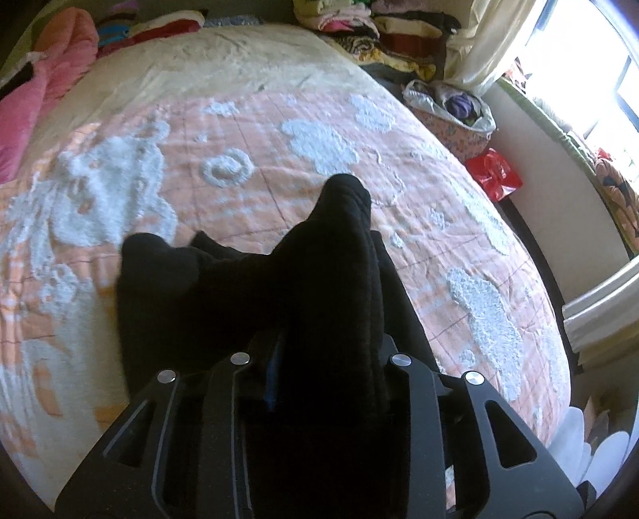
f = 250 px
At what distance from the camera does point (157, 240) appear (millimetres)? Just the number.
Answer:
174
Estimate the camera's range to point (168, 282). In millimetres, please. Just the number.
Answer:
156
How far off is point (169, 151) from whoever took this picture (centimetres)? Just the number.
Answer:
25.4
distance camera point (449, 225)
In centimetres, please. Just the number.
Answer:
29.1
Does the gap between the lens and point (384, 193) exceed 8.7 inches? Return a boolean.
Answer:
true
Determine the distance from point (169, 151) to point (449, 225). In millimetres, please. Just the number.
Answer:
377
